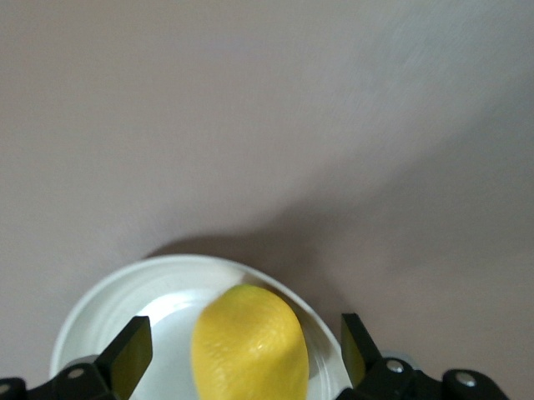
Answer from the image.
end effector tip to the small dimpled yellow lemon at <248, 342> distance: 2.0 cm
